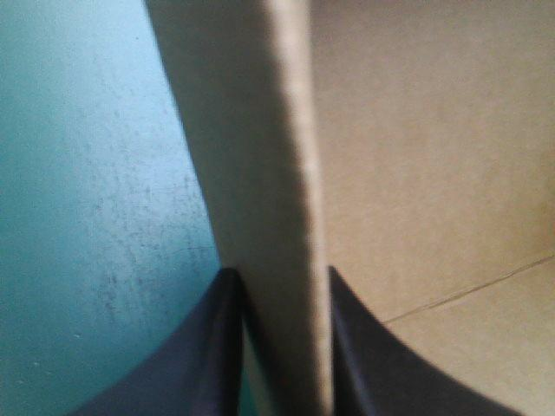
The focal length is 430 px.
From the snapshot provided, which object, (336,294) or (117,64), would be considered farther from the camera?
(117,64)

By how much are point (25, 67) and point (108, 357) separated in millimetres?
240

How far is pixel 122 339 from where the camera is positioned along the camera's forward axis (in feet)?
1.02

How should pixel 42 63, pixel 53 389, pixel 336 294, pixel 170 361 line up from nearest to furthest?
pixel 170 361 → pixel 336 294 → pixel 53 389 → pixel 42 63

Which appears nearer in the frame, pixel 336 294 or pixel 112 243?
pixel 336 294

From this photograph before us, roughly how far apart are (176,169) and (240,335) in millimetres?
270

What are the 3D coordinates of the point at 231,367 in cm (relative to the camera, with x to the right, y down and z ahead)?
(-0.9, 4.0, 9.5)

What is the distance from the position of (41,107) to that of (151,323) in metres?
0.19

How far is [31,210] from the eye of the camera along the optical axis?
1.058 feet

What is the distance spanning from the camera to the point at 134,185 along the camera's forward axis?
34.8 centimetres

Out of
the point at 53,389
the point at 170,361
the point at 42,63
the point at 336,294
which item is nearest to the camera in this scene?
the point at 170,361

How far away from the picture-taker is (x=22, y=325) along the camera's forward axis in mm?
298

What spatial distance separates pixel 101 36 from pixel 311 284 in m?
0.37

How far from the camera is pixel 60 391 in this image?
0.29m

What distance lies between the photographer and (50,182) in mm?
332

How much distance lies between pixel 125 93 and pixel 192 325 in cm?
32.3

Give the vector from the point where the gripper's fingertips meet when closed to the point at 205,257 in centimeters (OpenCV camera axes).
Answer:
(-5.6, 2.6, 22.6)

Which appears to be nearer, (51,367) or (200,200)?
(51,367)

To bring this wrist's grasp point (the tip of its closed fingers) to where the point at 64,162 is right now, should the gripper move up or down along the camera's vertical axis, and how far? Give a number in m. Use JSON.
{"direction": "up", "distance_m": 0.051}

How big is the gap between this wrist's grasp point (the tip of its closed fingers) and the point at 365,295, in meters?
0.12

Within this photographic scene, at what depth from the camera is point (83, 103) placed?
35.8cm

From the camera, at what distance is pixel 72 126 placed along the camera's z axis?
349 millimetres

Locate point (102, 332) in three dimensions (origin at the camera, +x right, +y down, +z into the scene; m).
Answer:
(-0.123, 0.105, 0.310)

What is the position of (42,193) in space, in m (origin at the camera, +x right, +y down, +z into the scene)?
(-0.175, 0.005, 0.328)

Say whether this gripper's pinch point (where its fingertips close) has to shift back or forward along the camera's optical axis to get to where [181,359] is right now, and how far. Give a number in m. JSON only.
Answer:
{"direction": "back", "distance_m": 0.045}

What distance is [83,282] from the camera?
1.039 ft

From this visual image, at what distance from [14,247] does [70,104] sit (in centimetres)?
12.1
